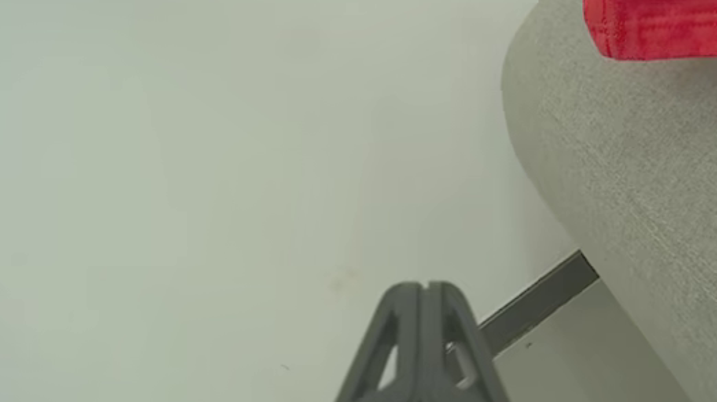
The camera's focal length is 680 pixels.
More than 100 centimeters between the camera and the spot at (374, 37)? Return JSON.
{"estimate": false}
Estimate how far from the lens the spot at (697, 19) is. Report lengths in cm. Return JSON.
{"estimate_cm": 24.6}
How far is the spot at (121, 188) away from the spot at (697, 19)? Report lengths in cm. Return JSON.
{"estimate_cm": 55.4}
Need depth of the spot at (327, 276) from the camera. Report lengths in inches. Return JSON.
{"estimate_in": 28.9}
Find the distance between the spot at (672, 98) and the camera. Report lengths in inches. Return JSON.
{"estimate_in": 12.0}
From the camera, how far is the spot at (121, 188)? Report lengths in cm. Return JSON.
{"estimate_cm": 67.5}
